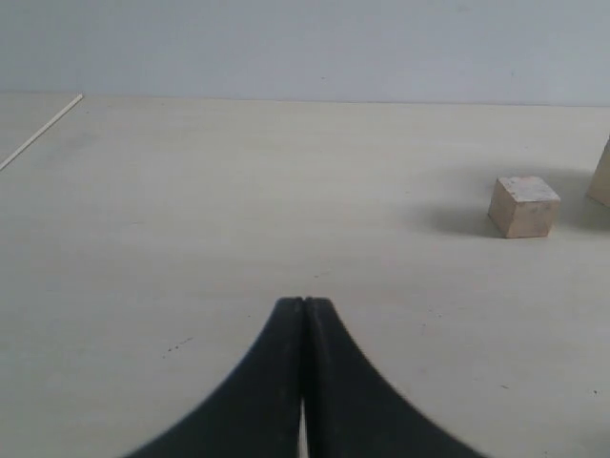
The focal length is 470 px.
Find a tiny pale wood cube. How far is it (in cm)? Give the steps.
Location: (524, 207)
Edges: (523, 178), (525, 237)
Size in the image = sqrt((525 - 523)^2 + (237 - 178)^2) = 59 px
True size: about 5.2 cm
Depth = focal length * true size / size in the image = 470 * 5.2 / 59 = 41.4 cm
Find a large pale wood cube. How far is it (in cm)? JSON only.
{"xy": [598, 191], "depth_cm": 46.2}
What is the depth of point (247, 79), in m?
0.66
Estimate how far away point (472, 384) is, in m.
0.30
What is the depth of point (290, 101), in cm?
67.0
